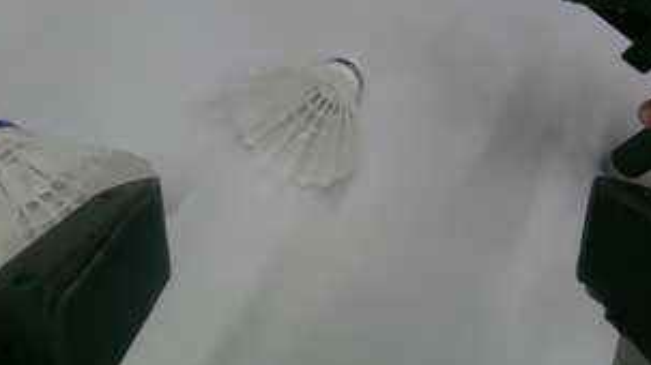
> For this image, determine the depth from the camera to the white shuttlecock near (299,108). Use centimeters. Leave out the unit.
26.3
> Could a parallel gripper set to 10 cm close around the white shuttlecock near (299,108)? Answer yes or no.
yes
